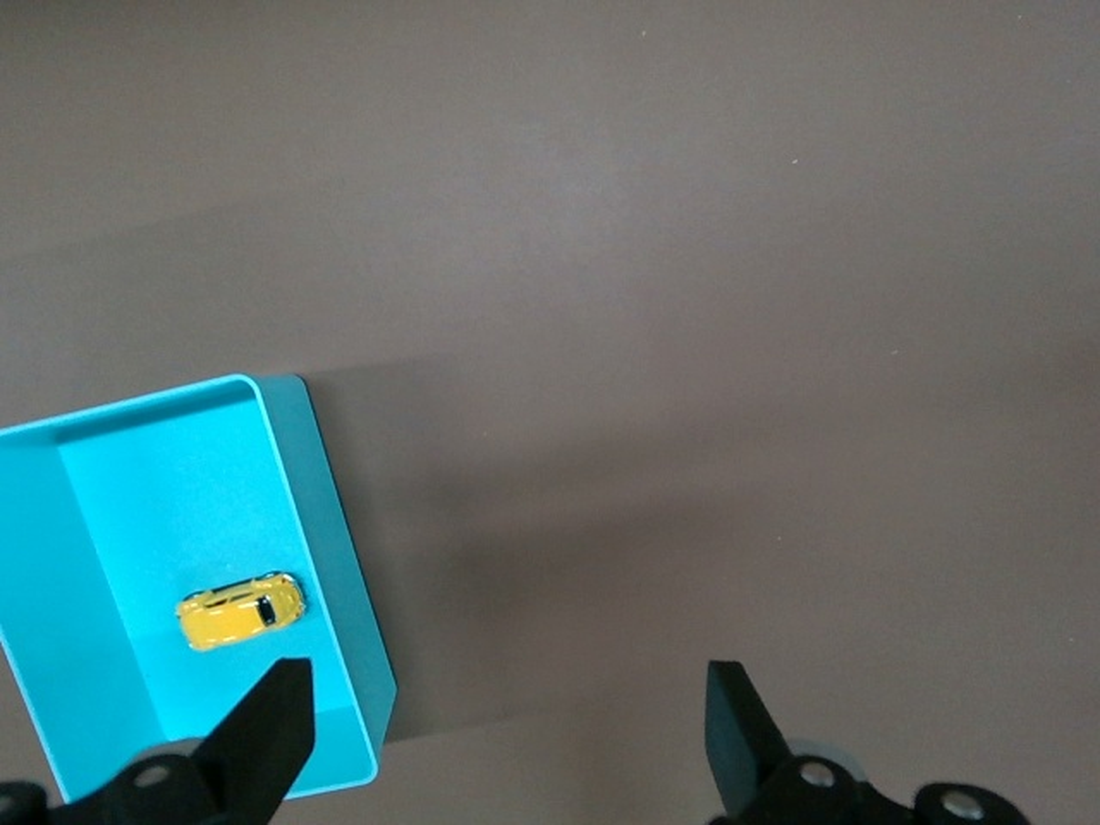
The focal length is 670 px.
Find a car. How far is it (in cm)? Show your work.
Location: (241, 614)
Endpoints: (180, 627), (302, 596)
Size in pixels = sqrt((302 - 180)^2 + (627 - 596)^2) = 126 px
True size ≈ 10.1 cm
Distance = focal length * true size / size in pixels = 670 * 10.1 / 126 = 53.7 cm
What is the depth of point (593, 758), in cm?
61.0
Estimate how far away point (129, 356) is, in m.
0.547
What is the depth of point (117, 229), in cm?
52.9
